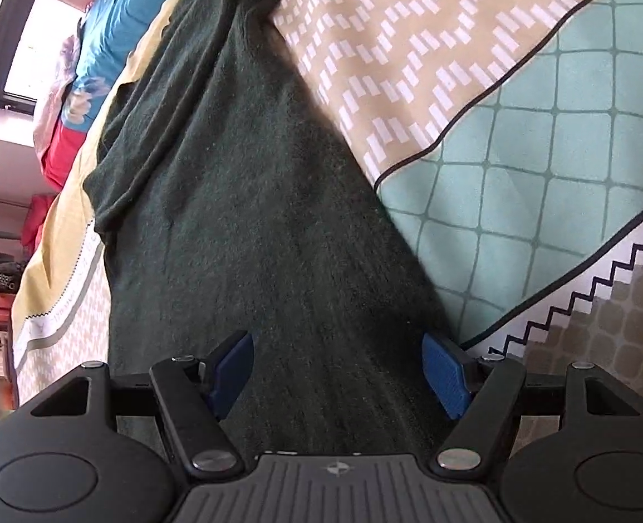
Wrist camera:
How much distance separates the camera from pixel (417, 114), in centimeters? Round it. 19
Estimate depth: pixel (146, 204). (Unit: centimeters) Round it. 43
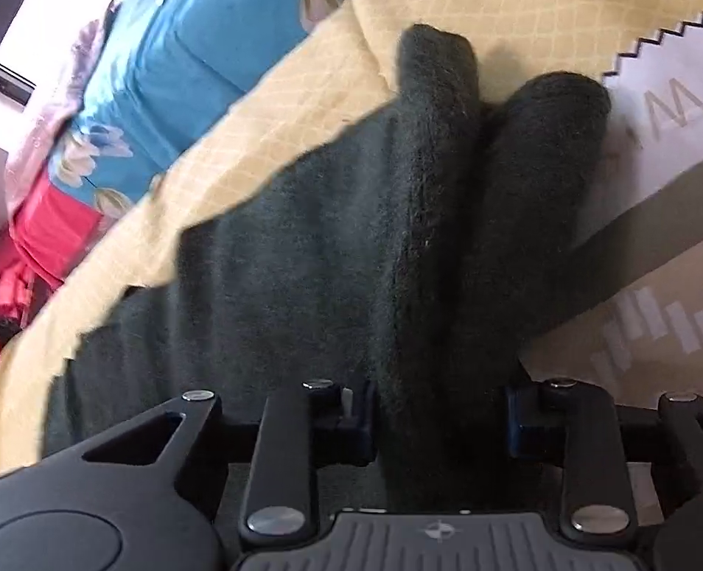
How much distance separates the camera from pixel (215, 257), in centimeters? Round it. 27
Estimate depth: pixel (603, 499). (Unit: centimeters) Round it. 6
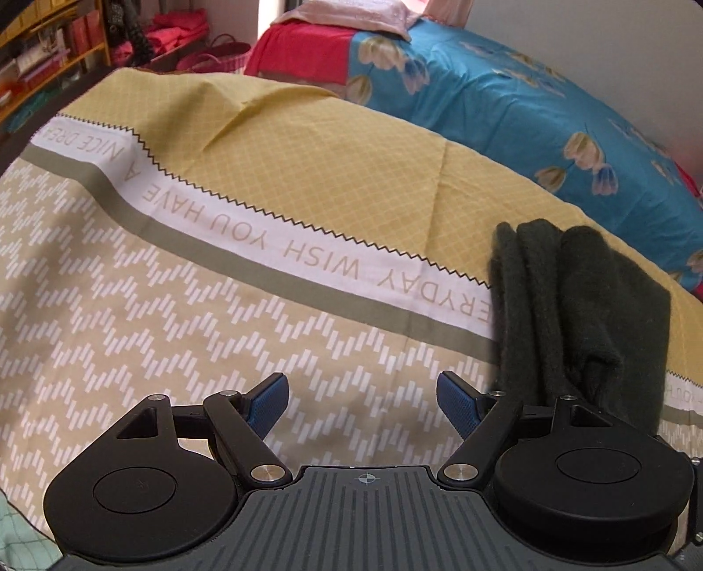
How much distance separates the camera from pixel (261, 198), in centimeters? Round it. 29
Estimate depth: pixel (379, 27). (Unit: centimeters) Round it. 62
